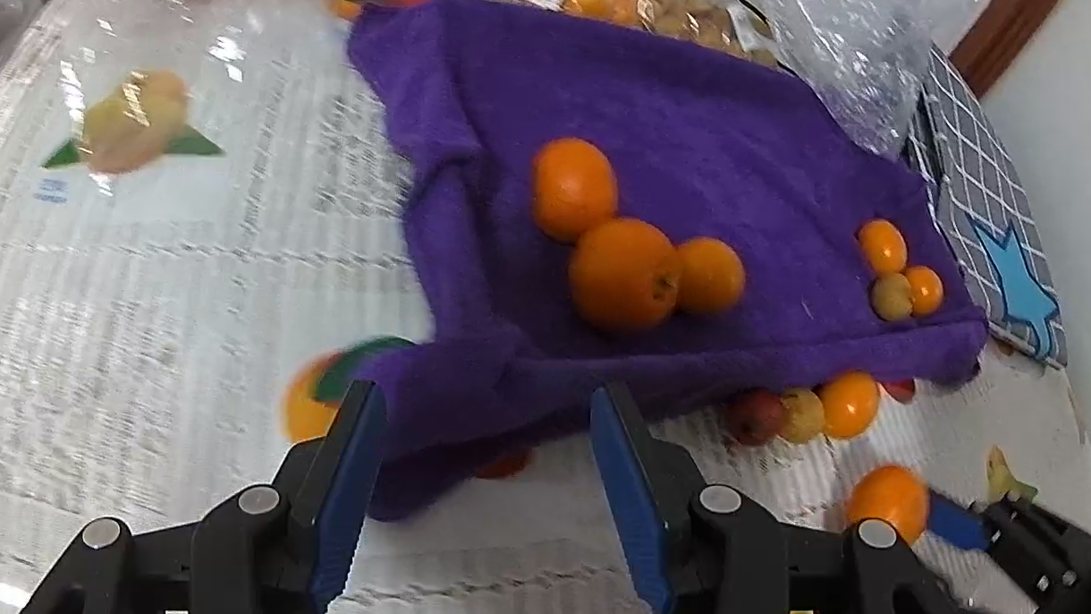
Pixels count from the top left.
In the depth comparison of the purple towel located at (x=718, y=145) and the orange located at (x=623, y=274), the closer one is the orange.
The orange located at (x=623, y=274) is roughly 4.0 centimeters across.
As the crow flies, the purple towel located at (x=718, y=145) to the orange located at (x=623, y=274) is 17.1 centimeters.
